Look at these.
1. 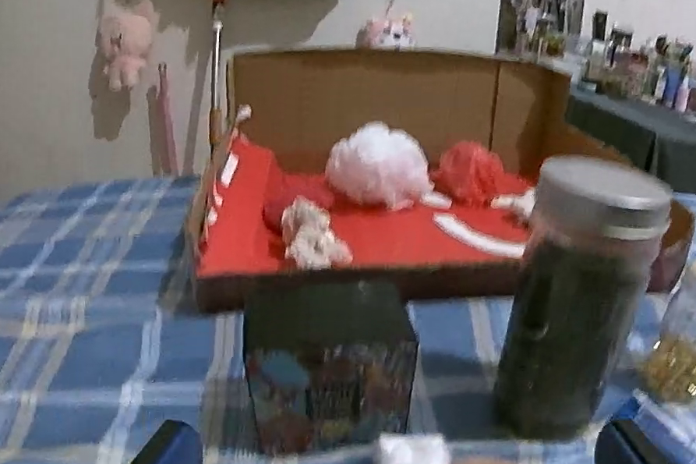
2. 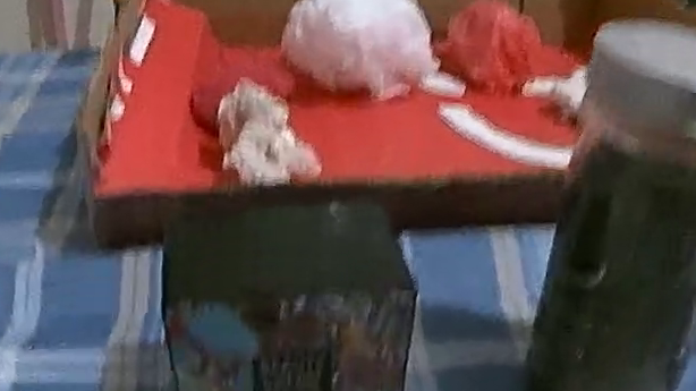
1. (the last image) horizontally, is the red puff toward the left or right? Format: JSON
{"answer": "right"}
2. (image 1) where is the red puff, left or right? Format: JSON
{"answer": "right"}
